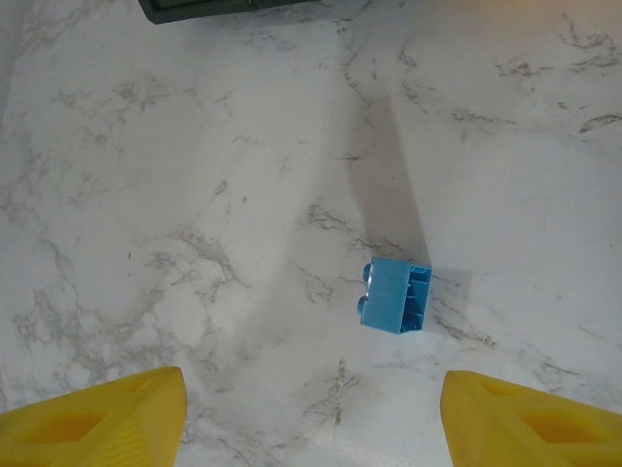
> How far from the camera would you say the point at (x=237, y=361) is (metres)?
0.257m
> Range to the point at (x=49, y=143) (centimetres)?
45.9cm
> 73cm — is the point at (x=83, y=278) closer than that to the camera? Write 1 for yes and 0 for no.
1
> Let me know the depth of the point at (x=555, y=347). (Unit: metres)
0.164m
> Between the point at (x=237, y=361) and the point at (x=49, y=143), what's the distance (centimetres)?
37.8cm
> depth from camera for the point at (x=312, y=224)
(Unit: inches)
9.5in
